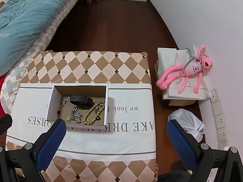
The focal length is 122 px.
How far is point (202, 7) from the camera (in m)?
0.58
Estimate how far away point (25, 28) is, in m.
0.45
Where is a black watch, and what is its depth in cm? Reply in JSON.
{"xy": [79, 100], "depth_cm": 35.2}
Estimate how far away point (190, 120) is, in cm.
65.7
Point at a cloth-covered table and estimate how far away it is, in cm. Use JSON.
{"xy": [131, 115], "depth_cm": 38.7}
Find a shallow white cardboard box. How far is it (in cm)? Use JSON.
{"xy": [52, 103], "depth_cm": 34.1}
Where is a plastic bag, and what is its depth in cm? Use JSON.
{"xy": [188, 121], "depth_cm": 66.2}
